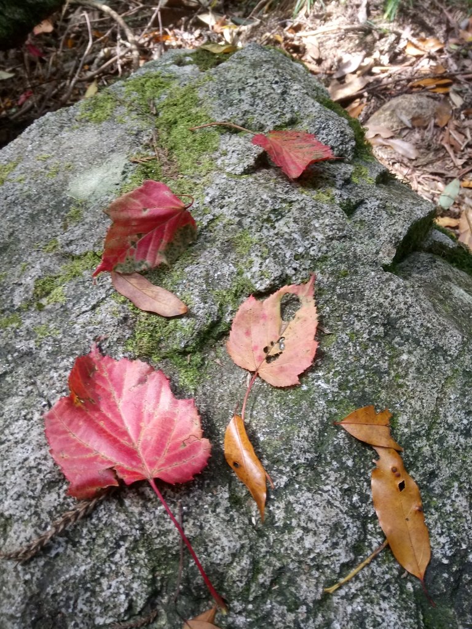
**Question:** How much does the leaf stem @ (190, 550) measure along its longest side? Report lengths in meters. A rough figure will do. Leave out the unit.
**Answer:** 0.06

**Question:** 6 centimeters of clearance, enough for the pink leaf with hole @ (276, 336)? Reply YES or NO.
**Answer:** YES

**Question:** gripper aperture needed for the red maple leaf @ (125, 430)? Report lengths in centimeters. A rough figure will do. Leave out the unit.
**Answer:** 6

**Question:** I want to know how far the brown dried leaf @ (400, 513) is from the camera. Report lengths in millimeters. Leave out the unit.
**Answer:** 316

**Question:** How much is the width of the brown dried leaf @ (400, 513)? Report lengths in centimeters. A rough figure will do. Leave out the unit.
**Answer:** 2

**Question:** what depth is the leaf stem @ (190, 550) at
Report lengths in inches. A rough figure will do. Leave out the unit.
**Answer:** 12

